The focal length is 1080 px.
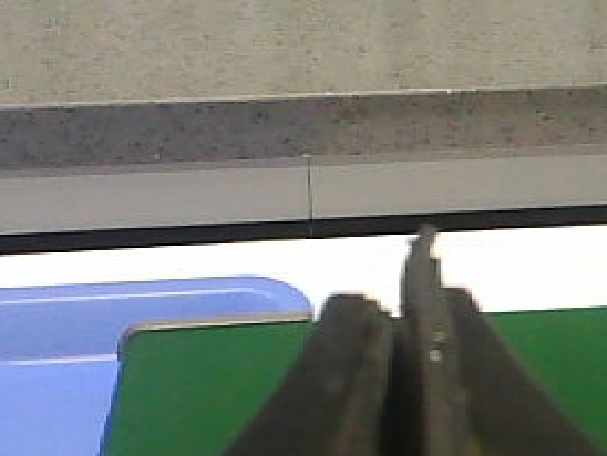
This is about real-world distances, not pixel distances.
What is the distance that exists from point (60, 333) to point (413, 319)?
0.469 m

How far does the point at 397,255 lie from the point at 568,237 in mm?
104

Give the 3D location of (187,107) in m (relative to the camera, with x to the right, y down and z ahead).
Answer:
(-0.064, -0.067, 0.604)

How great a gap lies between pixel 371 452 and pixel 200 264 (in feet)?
1.778

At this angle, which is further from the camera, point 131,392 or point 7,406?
point 7,406

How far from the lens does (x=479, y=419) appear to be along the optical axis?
8.8 cm

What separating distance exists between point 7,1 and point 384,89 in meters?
0.296

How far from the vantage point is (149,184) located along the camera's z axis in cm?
63.6

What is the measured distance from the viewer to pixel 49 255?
0.649m

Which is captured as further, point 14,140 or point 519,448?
point 14,140

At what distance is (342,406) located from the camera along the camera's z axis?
9.3 cm

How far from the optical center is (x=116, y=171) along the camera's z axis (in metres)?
0.630

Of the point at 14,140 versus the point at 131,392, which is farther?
the point at 14,140

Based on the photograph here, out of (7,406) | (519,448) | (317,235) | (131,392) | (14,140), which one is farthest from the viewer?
(317,235)

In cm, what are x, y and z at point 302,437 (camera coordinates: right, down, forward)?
(0.0, 1.6, 8.9)

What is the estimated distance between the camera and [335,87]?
0.613 meters

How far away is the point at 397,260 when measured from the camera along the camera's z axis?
24.56 inches

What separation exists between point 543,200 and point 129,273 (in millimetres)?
245

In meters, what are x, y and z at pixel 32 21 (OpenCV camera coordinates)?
(-0.176, -0.135, 0.717)

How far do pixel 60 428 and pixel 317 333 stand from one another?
0.436 m

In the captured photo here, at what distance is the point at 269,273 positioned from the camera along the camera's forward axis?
0.621 metres

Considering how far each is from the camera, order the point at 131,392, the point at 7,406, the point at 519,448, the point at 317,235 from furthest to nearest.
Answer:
the point at 317,235 > the point at 7,406 > the point at 131,392 > the point at 519,448

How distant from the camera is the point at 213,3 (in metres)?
0.737
